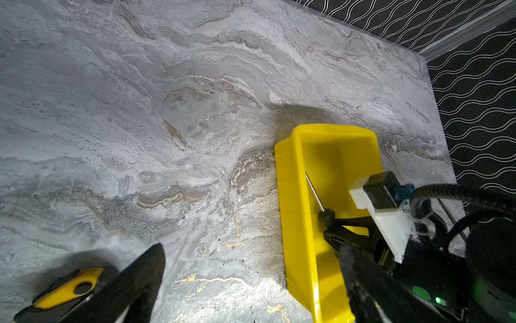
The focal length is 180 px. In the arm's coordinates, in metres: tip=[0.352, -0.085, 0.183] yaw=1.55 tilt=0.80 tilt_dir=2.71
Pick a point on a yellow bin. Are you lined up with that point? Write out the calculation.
Yellow bin: pixel (336, 151)
Spot straight below the gripper: (204, 223)
Gap right in the picture ≈ 0.258 m
Gap up in the picture ≈ 0.119 m
Picture right, in the arm's axes = (cos(yaw), sin(yaw)) = (cos(1.55), sin(1.55)) = (0.021, 1.000)
Picture up, in the arm's axes = (-sin(yaw), cos(yaw)) = (-1.000, 0.021)
Move = gap right × picture right + gap up × picture up = 0.258 × (0.021, 1.000) + 0.119 × (-1.000, 0.021) = (-0.114, 0.260) m
Goal = tip + move = (0.352, -0.085) + (-0.114, 0.260) = (0.238, 0.175) m
Distance to move = √((-0.114)² + 0.260²) = 0.284 m
Lined up (within 0.02 m)? 0.284 ≥ 0.02, so no
